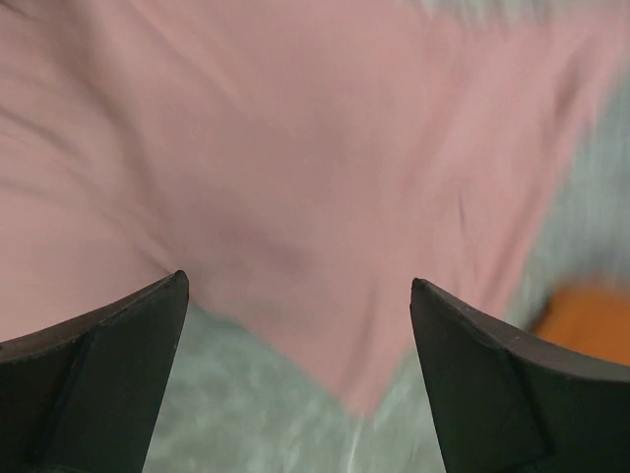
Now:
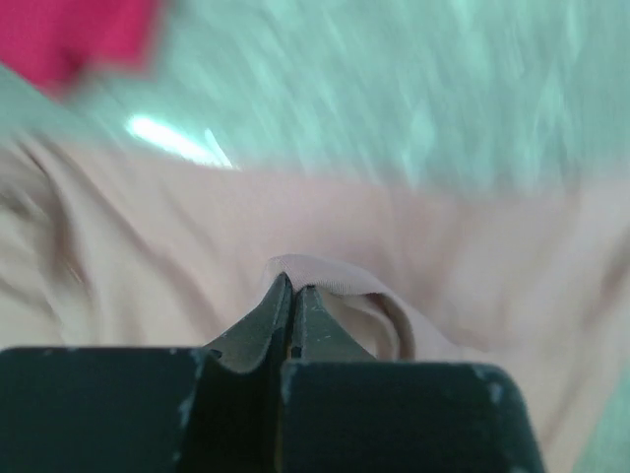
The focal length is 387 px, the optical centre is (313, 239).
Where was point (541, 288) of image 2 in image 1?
[515, 129]
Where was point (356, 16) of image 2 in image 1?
out of view
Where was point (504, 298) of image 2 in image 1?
[491, 137]
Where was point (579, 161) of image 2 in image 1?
[547, 15]
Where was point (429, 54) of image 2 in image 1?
out of view
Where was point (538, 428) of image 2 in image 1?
[505, 246]
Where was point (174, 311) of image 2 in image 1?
[218, 152]
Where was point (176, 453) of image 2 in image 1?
on the gripper
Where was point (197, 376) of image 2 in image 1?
on the gripper
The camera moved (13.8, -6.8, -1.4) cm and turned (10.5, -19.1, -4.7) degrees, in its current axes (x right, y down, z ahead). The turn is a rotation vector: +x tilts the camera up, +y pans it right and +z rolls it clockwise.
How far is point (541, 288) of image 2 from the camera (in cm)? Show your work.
In image 1: (515, 129)
Lens distortion: small
Without the rotation = (515, 129) rotated by (-10.5, 19.1, 4.7) degrees = (719, 210)
Shift in x = 719 - 541 = 178 px
Pixels from centre = 719 - 313 = 406 px
Depth = (focal length · move right - pixels from centre · move ahead) / shift = (387 · 13.8 - 406 · (-1.4)) / 178 = (5340.6 - (-568.4)) / 178 = 5909 / 178 = 33.2 cm
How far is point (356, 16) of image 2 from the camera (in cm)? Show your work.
In image 1: out of view, so can't triangulate
Depth by eye ≈ 29.9 cm
